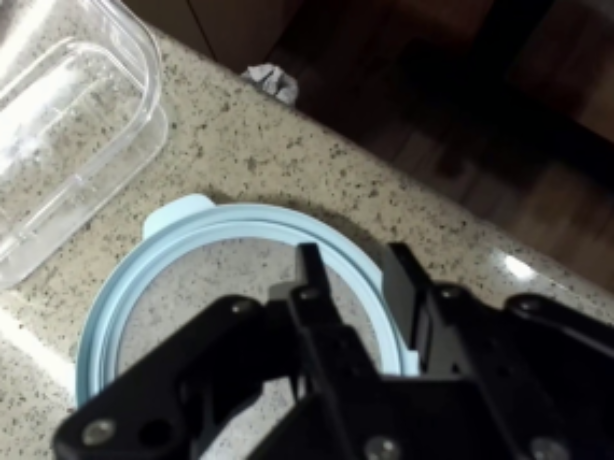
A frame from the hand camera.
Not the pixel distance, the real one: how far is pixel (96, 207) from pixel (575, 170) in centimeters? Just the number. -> 117
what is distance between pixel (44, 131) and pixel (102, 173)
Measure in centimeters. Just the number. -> 5
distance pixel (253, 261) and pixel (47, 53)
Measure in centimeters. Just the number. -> 20
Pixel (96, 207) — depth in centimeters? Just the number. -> 28
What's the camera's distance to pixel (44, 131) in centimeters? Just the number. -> 30
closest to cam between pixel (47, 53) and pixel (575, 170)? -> pixel (47, 53)
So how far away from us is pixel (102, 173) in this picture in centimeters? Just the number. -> 29
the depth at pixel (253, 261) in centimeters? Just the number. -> 27
